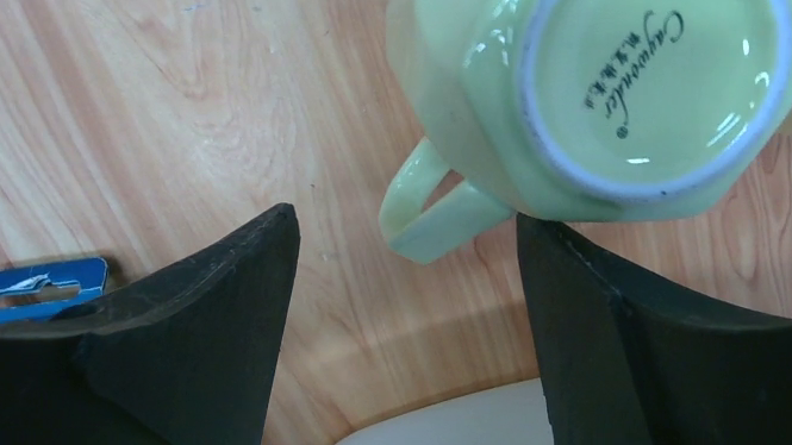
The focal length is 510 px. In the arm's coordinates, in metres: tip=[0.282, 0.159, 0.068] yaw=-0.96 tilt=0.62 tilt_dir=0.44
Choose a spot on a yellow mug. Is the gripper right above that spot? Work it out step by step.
Yellow mug: pixel (602, 54)
Spot straight below the gripper: (379, 168)
Gap right in the picture ~ 0.032 m
Gap up in the picture ~ 0.051 m
Picture right, in the arm's axes = (cos(yaw), sin(yaw)) = (cos(-0.96), sin(-0.96)) = (0.574, -0.819)
Picture up, in the arm's axes = (-sin(yaw), cos(yaw)) = (0.819, 0.574)
Move = gap right * picture right + gap up * picture up = 0.032 * (0.574, -0.819) + 0.051 * (0.819, 0.574) = (0.060, 0.003) m
New position = tip + move = (0.282, 0.159) + (0.060, 0.003) = (0.342, 0.162) m
Length of the move = sqrt(0.060**2 + 0.003**2) = 0.060 m
Lined up (within 0.02 m)? 0.060 >= 0.02, so no
